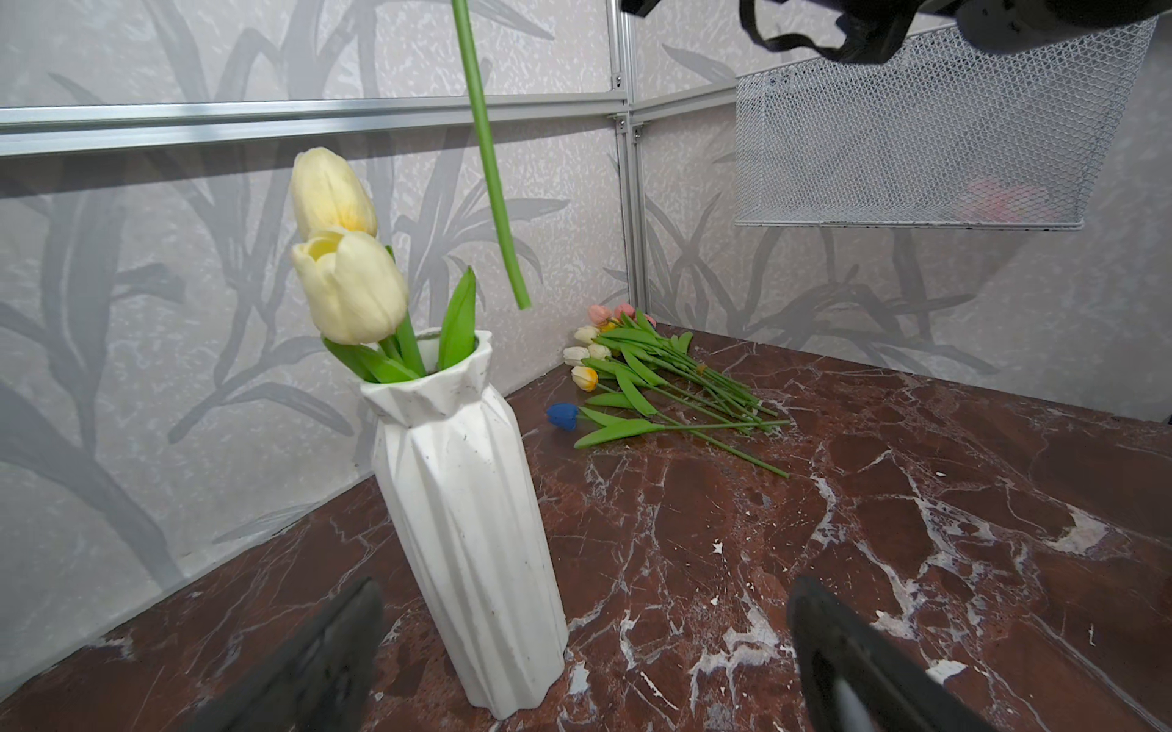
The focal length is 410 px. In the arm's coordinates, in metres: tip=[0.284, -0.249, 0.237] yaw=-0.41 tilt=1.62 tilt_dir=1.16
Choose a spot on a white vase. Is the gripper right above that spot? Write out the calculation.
White vase: at (449, 463)
Going straight down, the gripper lands: below the image
Offset right in the image ≈ -0.069 m
Offset up in the image ≈ 0.100 m
Image right, in the arm's axes = (cos(yaw), sin(yaw)) = (cos(-0.41), sin(-0.41)) = (0.917, -0.399)
Image up, in the arm's axes = (-sin(yaw), cos(yaw)) = (0.399, 0.917)
Move = offset right · image right + offset up · image up = -0.069 · (0.917, -0.399) + 0.100 · (0.399, 0.917) = (-0.023, 0.119) m
Goal = tip + move = (0.284, -0.249) + (-0.023, 0.119) = (0.261, -0.130) m
Distance to move = √((-0.023)² + 0.119²) = 0.121 m
Lined up (within 0.02 m)? 0.121 ≥ 0.02, so no
